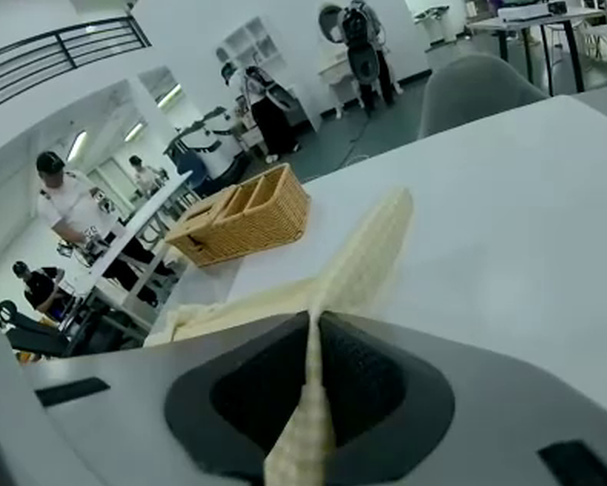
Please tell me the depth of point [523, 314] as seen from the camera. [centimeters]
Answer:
16.0
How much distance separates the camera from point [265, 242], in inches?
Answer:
16.8
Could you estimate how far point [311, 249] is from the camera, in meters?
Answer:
0.377
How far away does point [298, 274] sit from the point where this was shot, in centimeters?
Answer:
35.5
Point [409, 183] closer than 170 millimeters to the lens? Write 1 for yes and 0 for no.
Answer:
0
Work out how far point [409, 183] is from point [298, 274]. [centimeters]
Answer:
23.0
